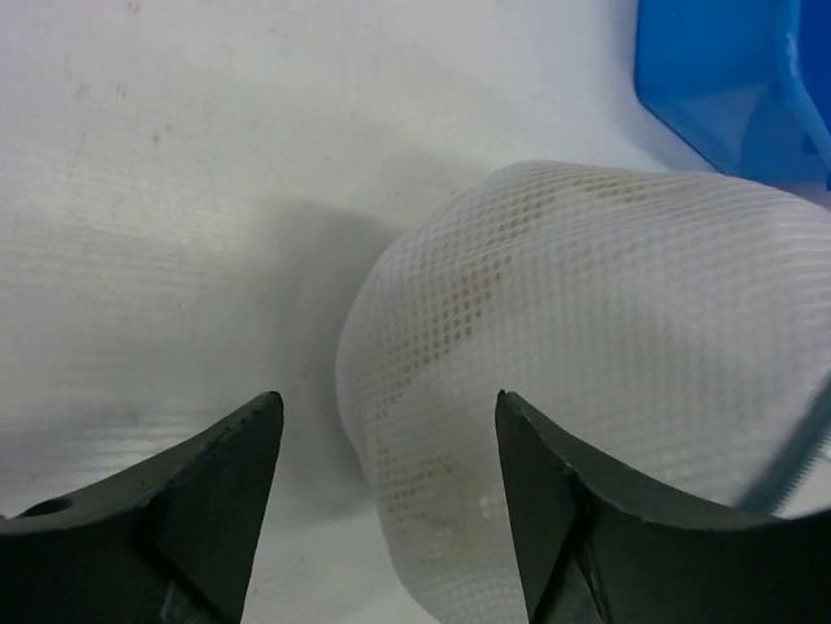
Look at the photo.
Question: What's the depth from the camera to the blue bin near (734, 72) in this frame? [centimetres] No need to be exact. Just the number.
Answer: 39

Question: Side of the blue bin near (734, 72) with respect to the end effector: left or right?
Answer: right

